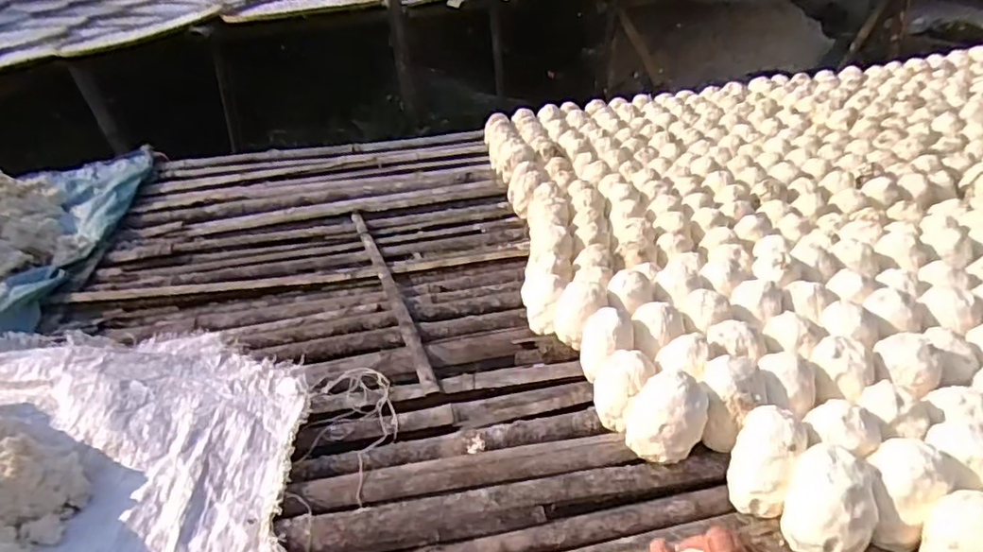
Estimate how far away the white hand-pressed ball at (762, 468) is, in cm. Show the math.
Edge pixels: (784, 409), (743, 514)
Real size ≈ 12.8 cm
Size in the image = √((784 - 743)² + (514 - 409)²) = 113 px
Focal length ≈ 600 px
Distance = focal length · real size / size in the image = 600 · 12.8 / 113 = 68.0 cm
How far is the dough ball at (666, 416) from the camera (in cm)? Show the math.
Edge pixels: (666, 370), (666, 464)
Real size ≈ 11.5 cm
Size in the image = 464 - 370 = 94 px
Distance = focal length · real size / size in the image = 600 · 11.5 / 94 = 73.4 cm
